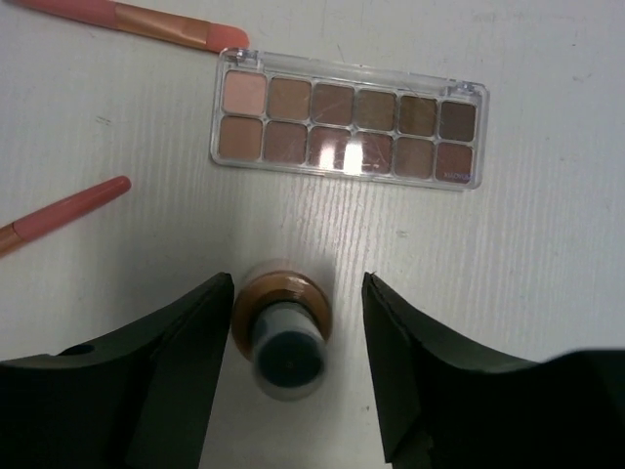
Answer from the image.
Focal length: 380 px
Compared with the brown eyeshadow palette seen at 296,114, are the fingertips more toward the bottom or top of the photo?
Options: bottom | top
bottom
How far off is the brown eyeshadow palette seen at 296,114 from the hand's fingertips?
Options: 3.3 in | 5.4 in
3.3 in
